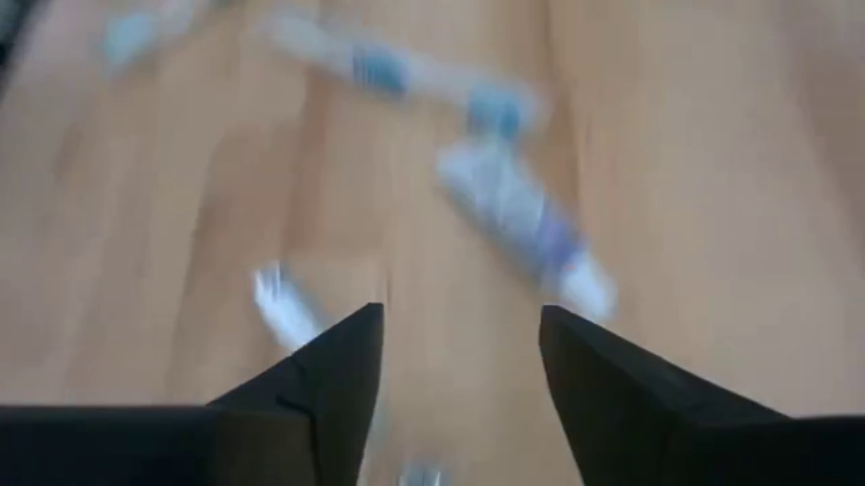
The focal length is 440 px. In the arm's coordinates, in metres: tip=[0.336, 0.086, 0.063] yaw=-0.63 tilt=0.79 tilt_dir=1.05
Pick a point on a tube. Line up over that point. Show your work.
Tube: pixel (521, 222)
Going straight down, the gripper lands at: (475, 368)
Gap right in the picture ≈ 0.022 m
Gap up in the picture ≈ 0.057 m
Picture right, in the arm's axes = (cos(yaw), sin(yaw)) = (cos(-0.63), sin(-0.63)) = (0.808, -0.589)
Picture up, in the arm's axes = (-sin(yaw), cos(yaw)) = (0.589, 0.808)
Move = gap right · picture right + gap up · picture up = 0.022 · (0.808, -0.589) + 0.057 · (0.589, 0.808) = (0.051, 0.033) m
New position = tip + move = (0.336, 0.086) + (0.051, 0.033) = (0.387, 0.119) m
Length of the move = √(0.051² + 0.033²) = 0.061 m
Lined up to begin with (within 0.02 m)? 0.061 ≥ 0.02, so no
